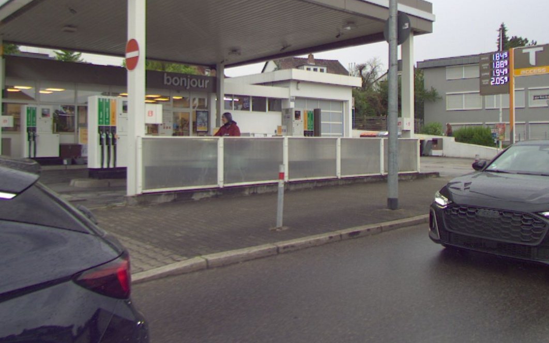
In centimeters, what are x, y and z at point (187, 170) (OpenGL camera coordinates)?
(-170, 2, -992)

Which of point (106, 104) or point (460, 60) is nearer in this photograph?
point (106, 104)

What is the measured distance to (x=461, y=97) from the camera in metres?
55.5

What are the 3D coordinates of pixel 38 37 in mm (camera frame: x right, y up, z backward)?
(-7996, 4326, -16622)

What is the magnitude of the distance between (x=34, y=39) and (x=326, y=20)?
32.5ft

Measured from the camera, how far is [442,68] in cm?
5637

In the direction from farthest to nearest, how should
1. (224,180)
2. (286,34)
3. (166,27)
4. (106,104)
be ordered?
(286,34), (166,27), (106,104), (224,180)

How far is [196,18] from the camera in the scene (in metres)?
14.7

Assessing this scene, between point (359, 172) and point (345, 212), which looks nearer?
point (345, 212)

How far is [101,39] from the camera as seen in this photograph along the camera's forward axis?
1707cm

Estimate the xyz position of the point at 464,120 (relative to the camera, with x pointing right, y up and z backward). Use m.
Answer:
(20.00, 5.23, -55.26)

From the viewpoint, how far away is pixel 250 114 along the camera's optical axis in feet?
80.8

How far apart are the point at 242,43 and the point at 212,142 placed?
9006 mm

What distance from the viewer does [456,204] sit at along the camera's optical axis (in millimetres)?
6156

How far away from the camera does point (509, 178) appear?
19.8 feet

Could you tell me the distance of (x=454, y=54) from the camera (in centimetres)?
5548

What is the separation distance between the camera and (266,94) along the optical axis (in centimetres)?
2463

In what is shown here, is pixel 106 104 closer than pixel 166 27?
Yes

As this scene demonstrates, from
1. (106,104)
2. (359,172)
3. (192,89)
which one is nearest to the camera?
(106,104)

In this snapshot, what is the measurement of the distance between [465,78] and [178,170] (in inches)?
2011

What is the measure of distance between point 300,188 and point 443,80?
48.9 meters

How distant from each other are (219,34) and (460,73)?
4444 cm

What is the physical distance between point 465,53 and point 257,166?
4973 cm
